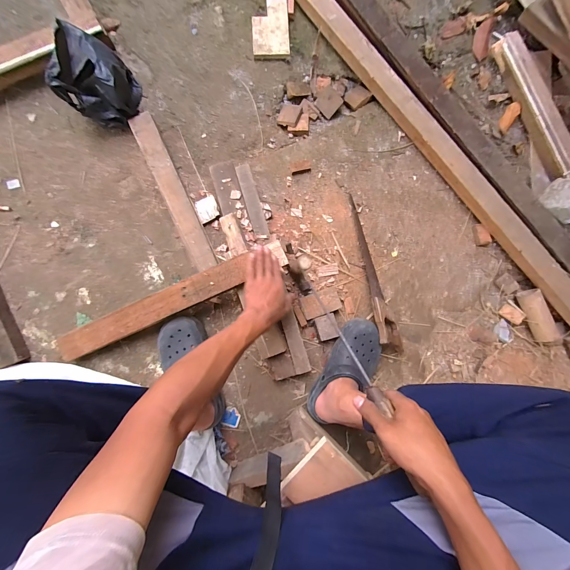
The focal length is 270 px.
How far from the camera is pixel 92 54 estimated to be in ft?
1.99

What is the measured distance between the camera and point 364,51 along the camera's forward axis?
0.73 m

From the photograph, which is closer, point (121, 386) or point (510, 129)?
point (121, 386)

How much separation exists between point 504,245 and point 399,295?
30.8 centimetres

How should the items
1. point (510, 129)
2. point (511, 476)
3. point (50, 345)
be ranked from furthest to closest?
1. point (510, 129)
2. point (50, 345)
3. point (511, 476)

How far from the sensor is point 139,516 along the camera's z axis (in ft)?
0.73

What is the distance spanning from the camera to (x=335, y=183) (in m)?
0.74

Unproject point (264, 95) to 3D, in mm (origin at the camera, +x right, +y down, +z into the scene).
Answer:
(-56, -524, 761)

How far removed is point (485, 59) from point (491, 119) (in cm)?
17.1

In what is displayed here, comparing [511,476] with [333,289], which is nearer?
[511,476]

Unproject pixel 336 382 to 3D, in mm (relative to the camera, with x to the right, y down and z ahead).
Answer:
(118, 225, 633)

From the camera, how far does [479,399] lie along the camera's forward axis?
1.394ft

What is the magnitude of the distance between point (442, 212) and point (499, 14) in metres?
0.58

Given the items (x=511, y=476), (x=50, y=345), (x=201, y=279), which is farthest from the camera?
(x=50, y=345)

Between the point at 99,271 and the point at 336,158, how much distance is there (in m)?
0.69

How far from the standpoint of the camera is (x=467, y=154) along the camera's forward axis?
72.2 centimetres

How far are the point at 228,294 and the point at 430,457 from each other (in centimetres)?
54.6

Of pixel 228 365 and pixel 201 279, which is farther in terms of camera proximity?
pixel 201 279

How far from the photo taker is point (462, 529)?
0.902ft

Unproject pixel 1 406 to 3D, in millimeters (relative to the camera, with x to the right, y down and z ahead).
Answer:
(-246, 106, 238)

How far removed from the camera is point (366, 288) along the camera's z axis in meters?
0.73

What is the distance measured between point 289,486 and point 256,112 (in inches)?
34.21

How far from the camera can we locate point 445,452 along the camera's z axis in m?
0.31
